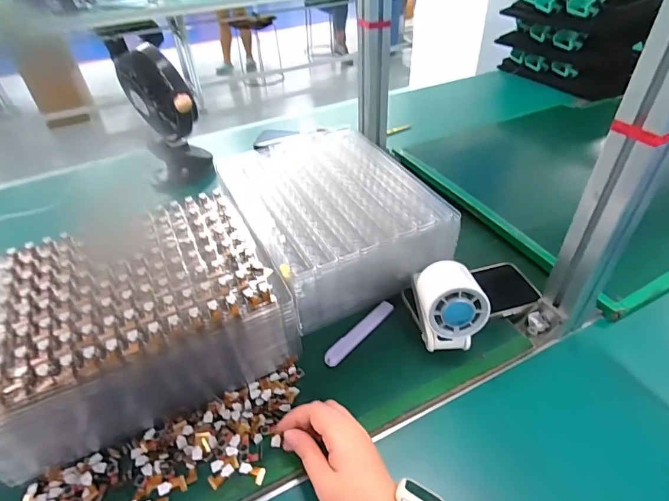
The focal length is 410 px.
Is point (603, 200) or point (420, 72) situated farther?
point (420, 72)

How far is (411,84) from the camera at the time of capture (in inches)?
95.43

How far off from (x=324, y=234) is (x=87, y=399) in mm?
300

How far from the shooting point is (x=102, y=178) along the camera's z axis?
206.6cm

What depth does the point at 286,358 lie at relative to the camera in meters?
0.438

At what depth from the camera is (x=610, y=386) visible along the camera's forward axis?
45.3 centimetres

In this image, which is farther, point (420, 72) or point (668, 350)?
point (420, 72)

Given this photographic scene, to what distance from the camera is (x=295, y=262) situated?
45.7 cm

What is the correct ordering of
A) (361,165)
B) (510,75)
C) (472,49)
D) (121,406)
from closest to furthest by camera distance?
(121,406) < (361,165) < (510,75) < (472,49)

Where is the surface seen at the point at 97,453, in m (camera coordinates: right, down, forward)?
(-0.222, 0.190, 0.381)

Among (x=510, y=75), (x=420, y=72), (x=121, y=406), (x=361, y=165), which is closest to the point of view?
(x=121, y=406)

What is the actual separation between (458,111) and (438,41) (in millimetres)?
787

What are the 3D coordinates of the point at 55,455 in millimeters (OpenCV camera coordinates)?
(-260, 191, 380)

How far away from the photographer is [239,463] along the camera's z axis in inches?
14.50

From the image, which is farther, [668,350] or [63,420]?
[668,350]

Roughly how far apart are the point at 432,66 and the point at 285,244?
2.092 m

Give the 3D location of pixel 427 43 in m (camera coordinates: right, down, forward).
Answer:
(0.502, -1.117, 2.205)

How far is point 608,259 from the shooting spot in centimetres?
41.0

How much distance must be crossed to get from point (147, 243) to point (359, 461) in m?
0.317

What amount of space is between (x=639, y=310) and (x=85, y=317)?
61.2cm

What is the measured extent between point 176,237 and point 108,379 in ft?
0.532

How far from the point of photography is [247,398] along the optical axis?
415 mm

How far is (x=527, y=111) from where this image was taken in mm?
1231
